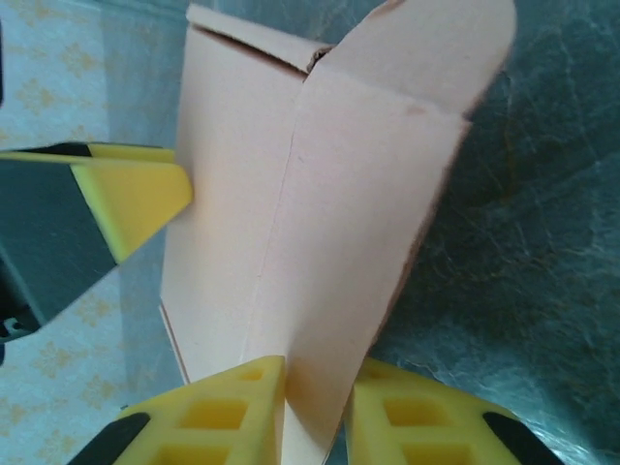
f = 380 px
What's the distance to the box panel at (330,194) from the camera position? (in cm) Reply in plain English.
=> That's 8.4 cm.
distance from pixel (290,259) to pixel (16,380)? (in cm) Reply in plain English.
=> It comes to 69.8 cm.
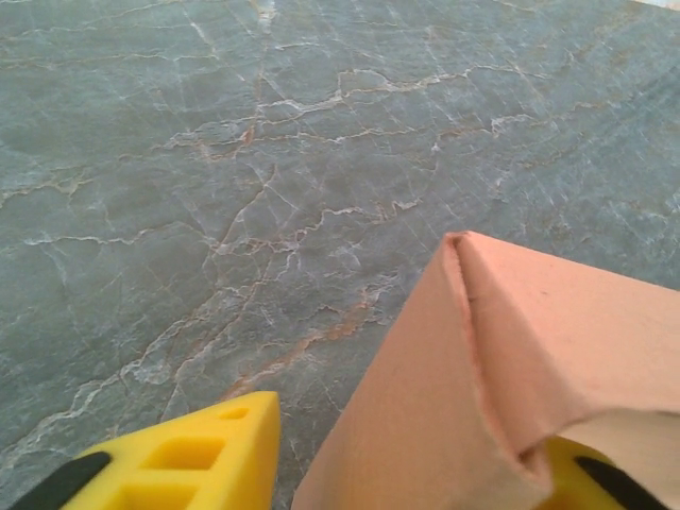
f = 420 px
What's the distance to the box at (531,351) from the camera position? (in cm) Reply in plain English.
=> That's 5.1 cm.
distance from pixel (628,156) to the box at (531,351)? (in cm) Reply in plain English.
=> It comes to 29.0 cm.
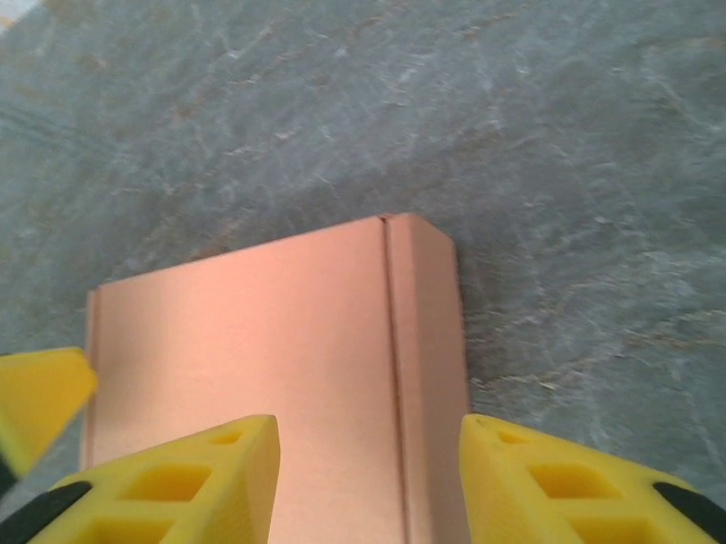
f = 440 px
What's the distance to pixel (25,469) from the camera position? (in cm) Reply in plain English.
=> That's 12.6 cm.
distance from pixel (25,469) to the box at (261,351)? (in cm) Reply in plain English.
=> It comes to 7.3 cm.
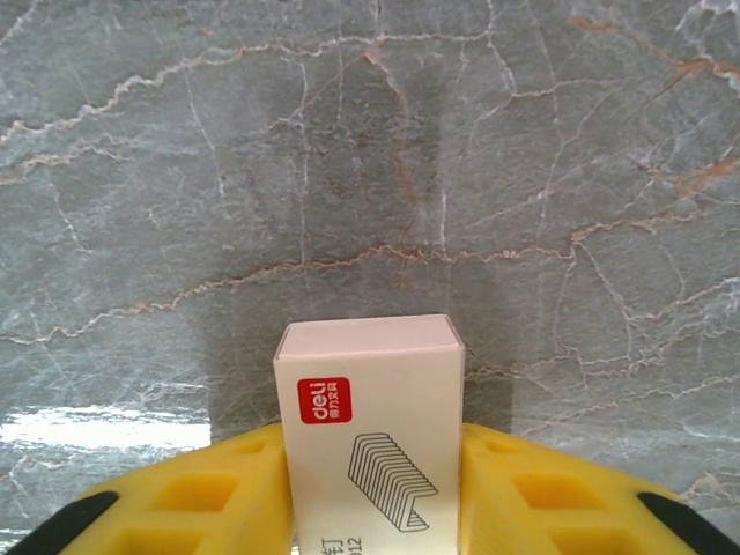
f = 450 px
What's the distance to the staple box at (370,441) from the camera position? (in cm) Reply in plain English.
=> That's 7.7 cm.
distance from the staple box at (370,441) to pixel (509,305)? (in cm) Reply in plain English.
=> It comes to 3.6 cm.
